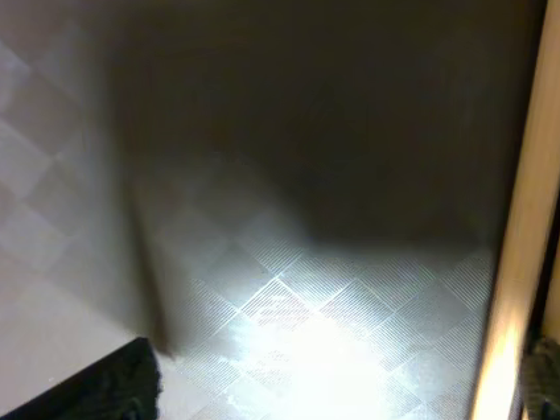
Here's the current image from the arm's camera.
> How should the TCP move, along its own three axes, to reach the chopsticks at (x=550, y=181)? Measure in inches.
1.7in right, 1.7in up, 0.3in forward
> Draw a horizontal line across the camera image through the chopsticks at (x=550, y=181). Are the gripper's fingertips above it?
no
